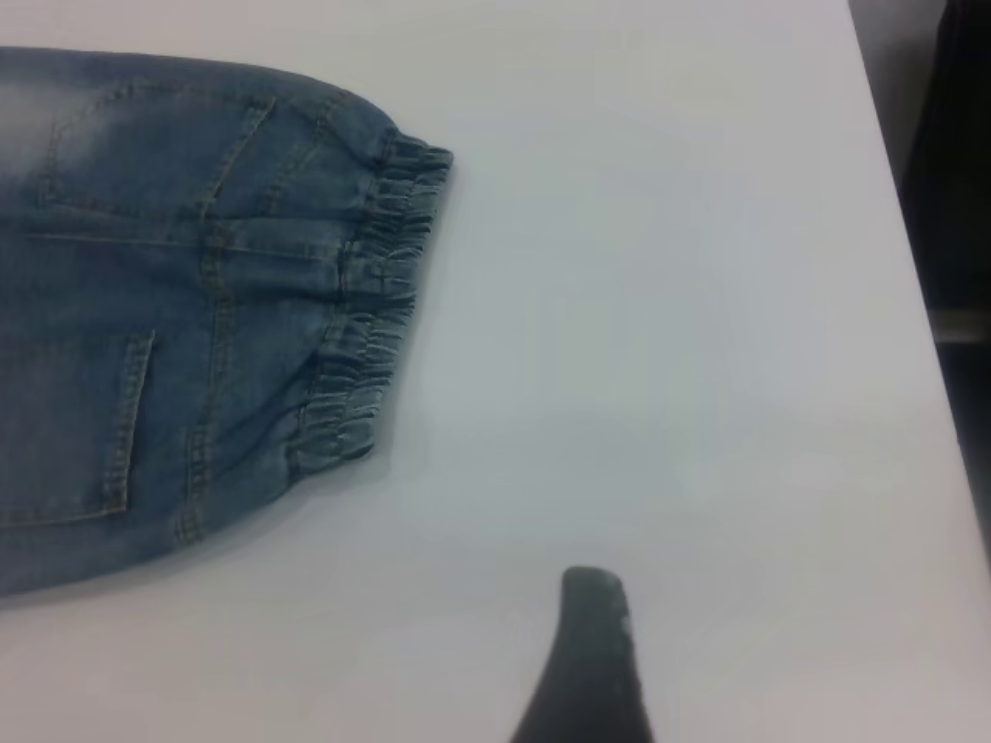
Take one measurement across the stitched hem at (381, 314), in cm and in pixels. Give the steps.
Physical size: about 4.0 cm
Edges: (338, 303), (408, 322)
Size in the image = sqrt((408 - 338)^2 + (322 - 303)^2) = 73 px
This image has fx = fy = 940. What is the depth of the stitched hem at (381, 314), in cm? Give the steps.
Depth = focal length * physical size / size in the image = 940 * 4.0 / 73 = 51.5 cm
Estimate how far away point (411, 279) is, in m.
0.51
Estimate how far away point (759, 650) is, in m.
0.40
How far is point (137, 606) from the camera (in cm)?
43.2
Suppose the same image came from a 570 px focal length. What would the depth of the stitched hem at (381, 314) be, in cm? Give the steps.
Depth = focal length * physical size / size in the image = 570 * 4.0 / 73 = 31.2 cm
